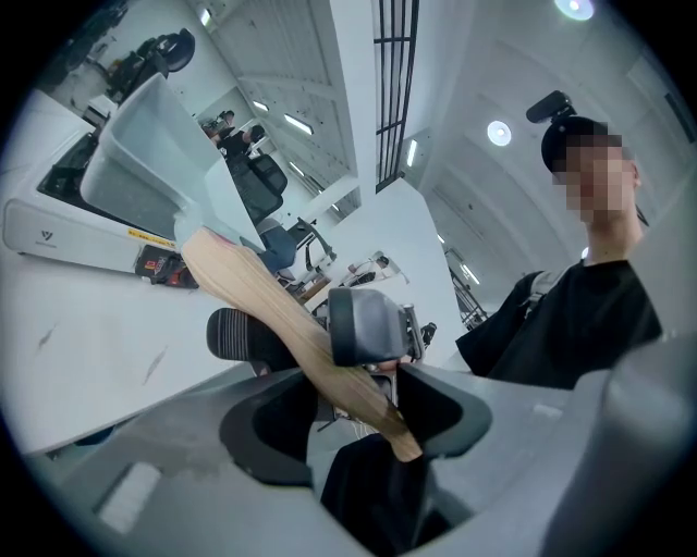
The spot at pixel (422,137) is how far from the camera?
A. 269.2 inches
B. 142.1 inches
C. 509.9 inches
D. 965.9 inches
B.
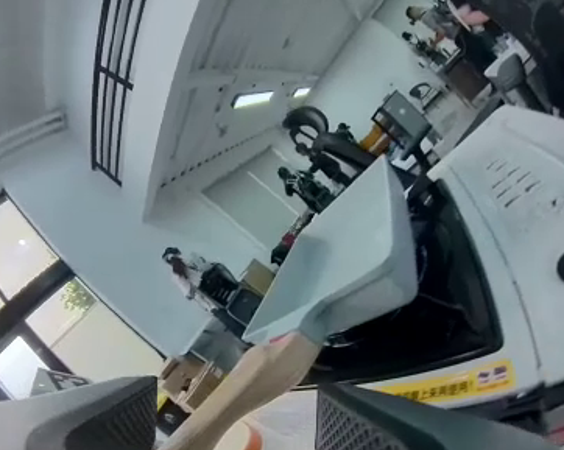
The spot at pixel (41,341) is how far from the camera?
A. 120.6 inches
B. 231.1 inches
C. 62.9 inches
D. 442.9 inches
C.
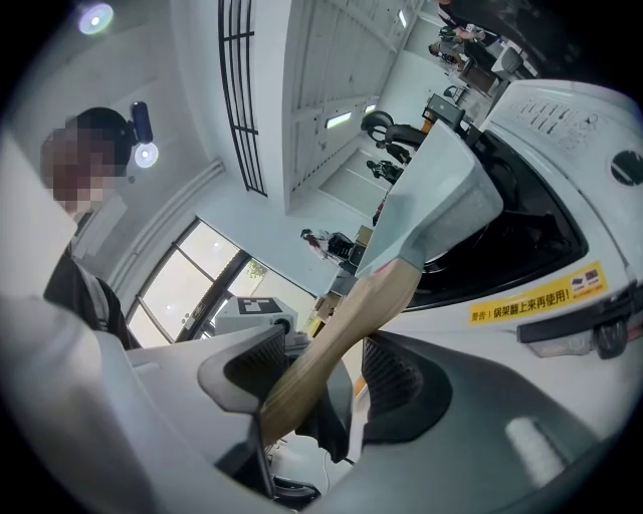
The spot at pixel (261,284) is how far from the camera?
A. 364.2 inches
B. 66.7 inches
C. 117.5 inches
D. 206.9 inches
C.
